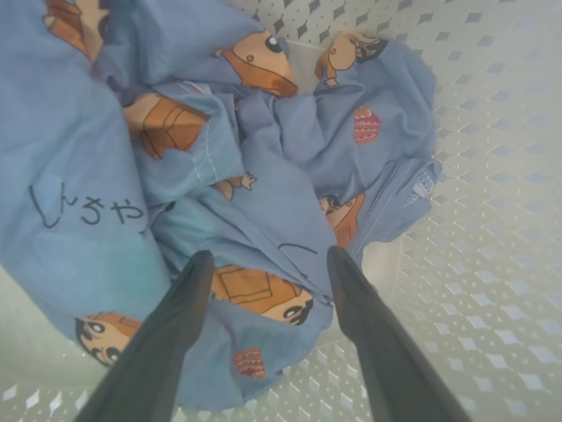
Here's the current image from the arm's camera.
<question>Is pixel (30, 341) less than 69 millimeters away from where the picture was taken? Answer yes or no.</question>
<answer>no</answer>
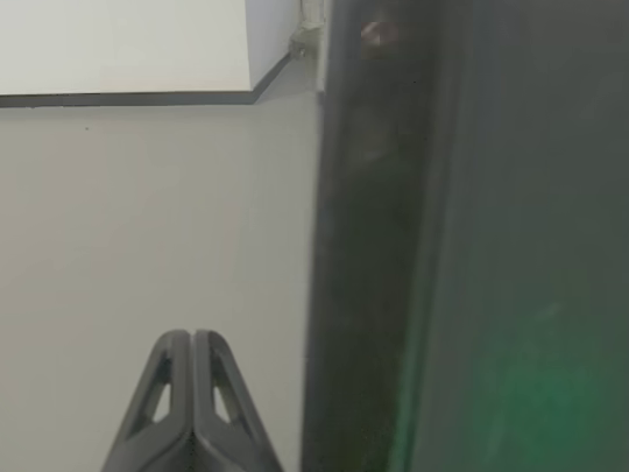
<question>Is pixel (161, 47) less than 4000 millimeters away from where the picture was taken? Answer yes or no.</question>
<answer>yes</answer>
